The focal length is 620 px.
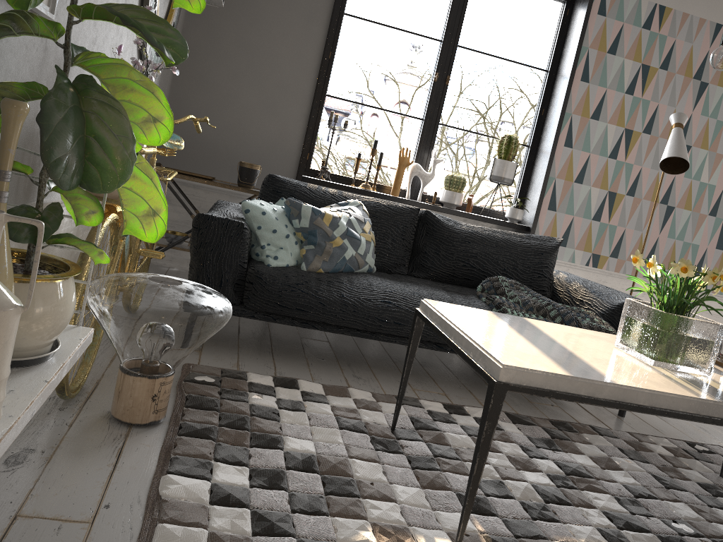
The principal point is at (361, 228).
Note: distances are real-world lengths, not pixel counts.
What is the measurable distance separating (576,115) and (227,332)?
3.08m

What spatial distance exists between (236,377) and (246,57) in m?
2.48

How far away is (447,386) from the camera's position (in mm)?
2973

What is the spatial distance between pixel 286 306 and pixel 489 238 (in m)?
1.33

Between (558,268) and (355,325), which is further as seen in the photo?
(558,268)

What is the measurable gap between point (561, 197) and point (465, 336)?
3.21m

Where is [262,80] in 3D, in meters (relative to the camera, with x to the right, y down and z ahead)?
(-0.67, -0.99, 4.20)

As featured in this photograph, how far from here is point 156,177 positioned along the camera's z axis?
1313 millimetres

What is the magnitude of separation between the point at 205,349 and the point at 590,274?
324 cm

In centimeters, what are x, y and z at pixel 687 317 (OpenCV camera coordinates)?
(101, 28, 193)

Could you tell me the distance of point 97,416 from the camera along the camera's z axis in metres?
1.89

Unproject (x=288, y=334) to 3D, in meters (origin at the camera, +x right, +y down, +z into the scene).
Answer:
(-0.38, 0.55, 3.23)

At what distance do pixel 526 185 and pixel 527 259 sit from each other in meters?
1.52

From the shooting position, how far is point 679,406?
1645 millimetres

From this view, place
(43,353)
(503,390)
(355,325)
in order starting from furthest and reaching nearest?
1. (355,325)
2. (503,390)
3. (43,353)

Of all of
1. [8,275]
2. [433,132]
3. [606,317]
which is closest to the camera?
[8,275]

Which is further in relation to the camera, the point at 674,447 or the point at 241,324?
the point at 241,324

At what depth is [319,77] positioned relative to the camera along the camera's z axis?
4.25 m

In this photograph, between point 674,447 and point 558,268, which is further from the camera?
point 558,268

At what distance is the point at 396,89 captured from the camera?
35552 mm

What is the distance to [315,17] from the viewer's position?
13.8 feet

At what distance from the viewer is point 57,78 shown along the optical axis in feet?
3.63

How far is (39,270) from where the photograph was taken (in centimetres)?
124
